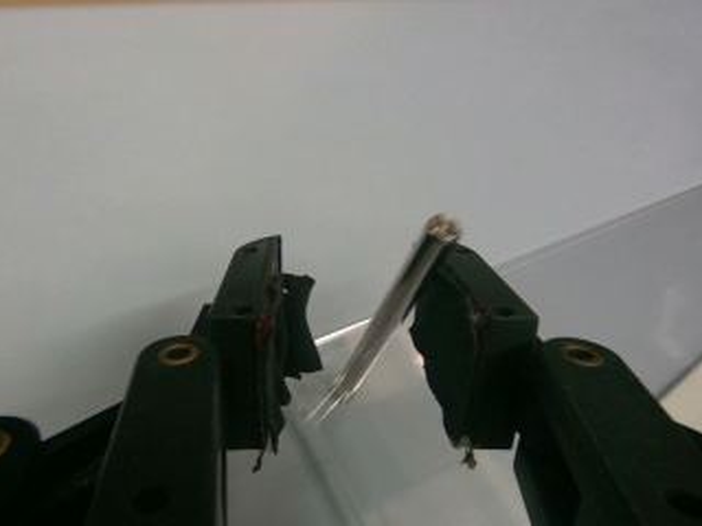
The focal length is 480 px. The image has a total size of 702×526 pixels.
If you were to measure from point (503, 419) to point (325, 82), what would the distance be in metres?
0.191

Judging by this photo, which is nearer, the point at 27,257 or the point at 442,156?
the point at 27,257

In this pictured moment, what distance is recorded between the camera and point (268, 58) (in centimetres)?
22.8

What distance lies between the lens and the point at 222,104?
19.8cm

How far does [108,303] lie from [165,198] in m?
0.045

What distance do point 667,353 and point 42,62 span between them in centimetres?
26.7

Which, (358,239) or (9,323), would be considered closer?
(9,323)

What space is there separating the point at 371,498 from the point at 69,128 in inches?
6.31

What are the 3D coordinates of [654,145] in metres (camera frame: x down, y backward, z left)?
(-0.066, -0.281, -0.169)

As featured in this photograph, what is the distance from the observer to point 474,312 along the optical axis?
7.8 centimetres

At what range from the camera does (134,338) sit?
12.7 centimetres

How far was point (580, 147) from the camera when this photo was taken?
10.10 inches

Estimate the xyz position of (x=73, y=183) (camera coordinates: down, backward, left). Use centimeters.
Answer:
(-2.7, -15.2, 9.3)

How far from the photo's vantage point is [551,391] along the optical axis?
6.7 cm

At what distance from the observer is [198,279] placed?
5.67 inches

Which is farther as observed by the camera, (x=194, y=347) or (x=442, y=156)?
(x=442, y=156)

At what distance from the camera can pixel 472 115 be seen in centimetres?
24.8
